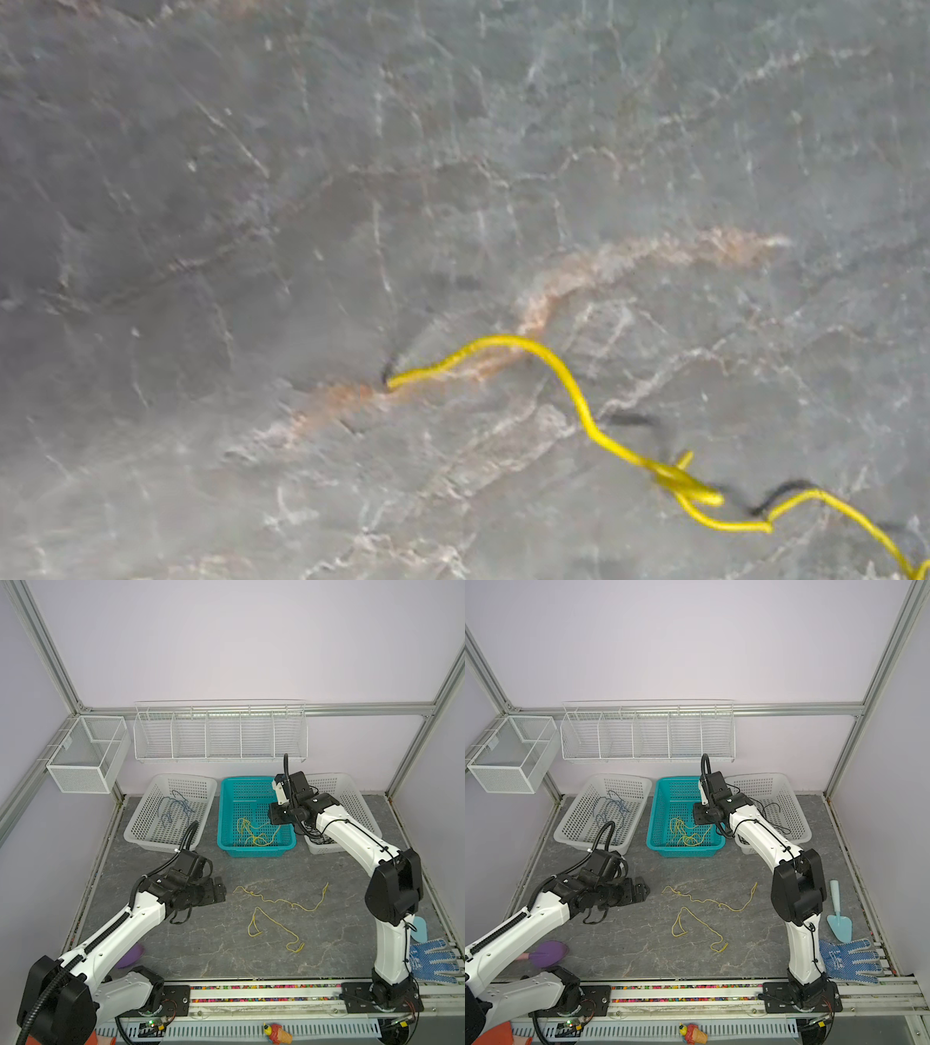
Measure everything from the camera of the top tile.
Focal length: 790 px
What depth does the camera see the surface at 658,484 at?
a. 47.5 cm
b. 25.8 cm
b
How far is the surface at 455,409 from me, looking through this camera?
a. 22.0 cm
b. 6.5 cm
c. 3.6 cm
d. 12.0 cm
a
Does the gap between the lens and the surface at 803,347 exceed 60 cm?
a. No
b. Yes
a
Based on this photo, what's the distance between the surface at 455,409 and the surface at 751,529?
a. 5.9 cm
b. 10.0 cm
b
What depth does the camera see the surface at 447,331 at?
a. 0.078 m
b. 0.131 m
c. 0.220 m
c
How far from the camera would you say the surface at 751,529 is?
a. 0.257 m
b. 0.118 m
a
